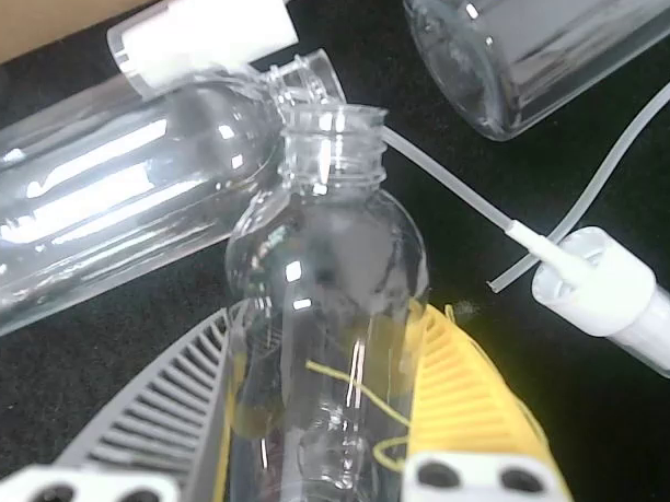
The point at (656, 436) has a depth from the camera of 0.145 meters.
The estimated depth of the point at (78, 430) from the camera is 0.150 meters.
The point at (370, 83) is at a depth of 0.139 meters.
The point at (640, 283) is at a depth of 0.119 meters.
The point at (602, 258) and the point at (78, 430) are 0.153 meters apart.
The range from the camera to the point at (639, 174) is 0.139 meters.
The point at (602, 258) has a depth from the camera of 0.120 meters.
The distance between the lens and the point at (665, 66) is 0.136 meters.
